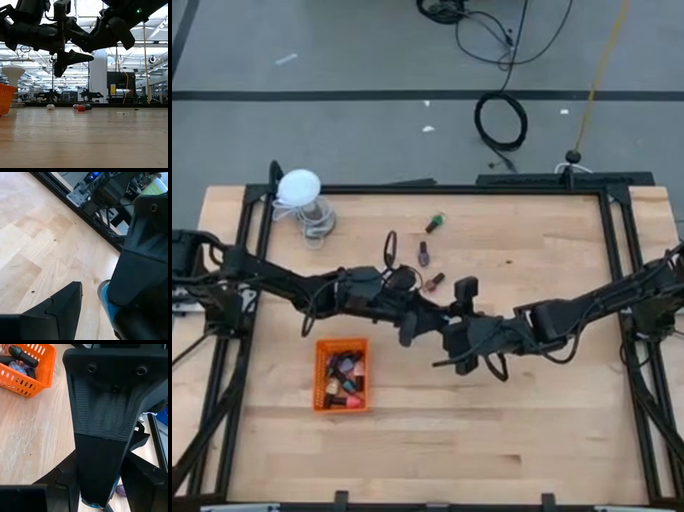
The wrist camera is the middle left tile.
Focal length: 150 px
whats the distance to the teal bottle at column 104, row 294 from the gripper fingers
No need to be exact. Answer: I'd put it at 3 cm.
